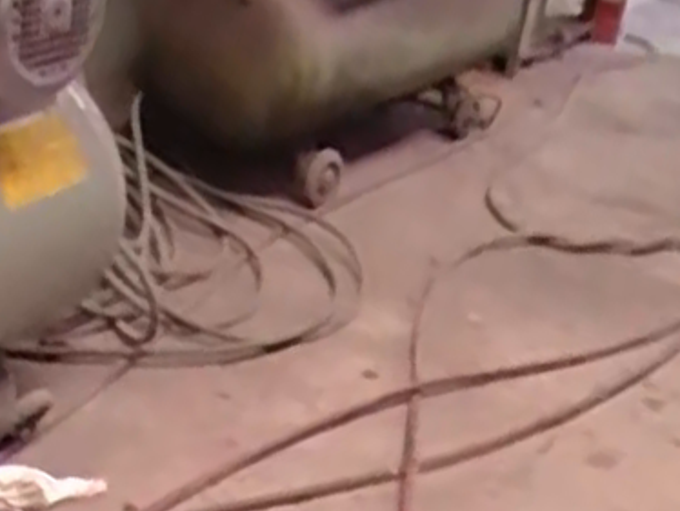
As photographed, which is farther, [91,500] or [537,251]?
[537,251]

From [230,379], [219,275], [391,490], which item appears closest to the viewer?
[391,490]

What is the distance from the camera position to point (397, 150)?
2.471 meters

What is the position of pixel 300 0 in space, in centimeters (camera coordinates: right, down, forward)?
(-6.0, -39.3, 186.8)

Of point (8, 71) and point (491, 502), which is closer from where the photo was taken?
point (8, 71)

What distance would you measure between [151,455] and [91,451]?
79 millimetres

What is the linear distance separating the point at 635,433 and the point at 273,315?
56.5 centimetres

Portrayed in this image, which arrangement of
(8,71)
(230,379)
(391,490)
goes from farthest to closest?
(230,379) > (391,490) > (8,71)

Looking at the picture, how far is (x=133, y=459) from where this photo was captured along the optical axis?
56.00 inches

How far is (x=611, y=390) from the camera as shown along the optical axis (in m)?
1.641

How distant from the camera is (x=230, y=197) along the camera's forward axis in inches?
79.39

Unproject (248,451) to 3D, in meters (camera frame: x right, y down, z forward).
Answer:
(-0.109, 0.233, 1.454)

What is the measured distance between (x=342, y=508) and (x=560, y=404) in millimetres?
360

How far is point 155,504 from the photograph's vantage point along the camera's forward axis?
4.372 feet

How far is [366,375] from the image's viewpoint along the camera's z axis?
1.632m

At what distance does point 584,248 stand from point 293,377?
1.991 feet

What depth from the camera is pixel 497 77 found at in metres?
2.883

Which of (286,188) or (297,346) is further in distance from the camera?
(286,188)

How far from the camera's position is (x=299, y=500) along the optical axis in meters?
1.396

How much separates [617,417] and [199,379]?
20.94 inches

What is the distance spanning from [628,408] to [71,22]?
2.798 feet

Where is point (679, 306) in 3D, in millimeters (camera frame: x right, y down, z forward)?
(510, 76, 1856)

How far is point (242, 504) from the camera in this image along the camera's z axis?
1.366 m
